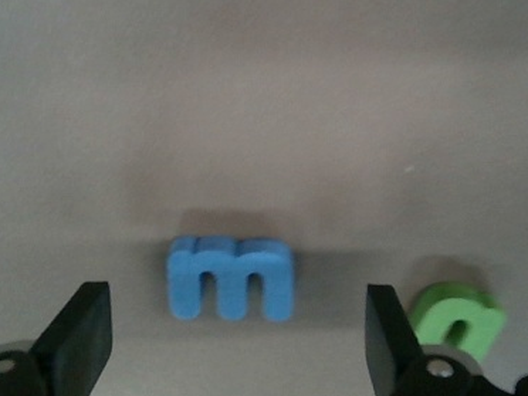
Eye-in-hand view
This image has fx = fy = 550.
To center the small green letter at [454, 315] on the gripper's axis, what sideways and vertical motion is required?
right by 6.4 cm; up by 0.4 cm
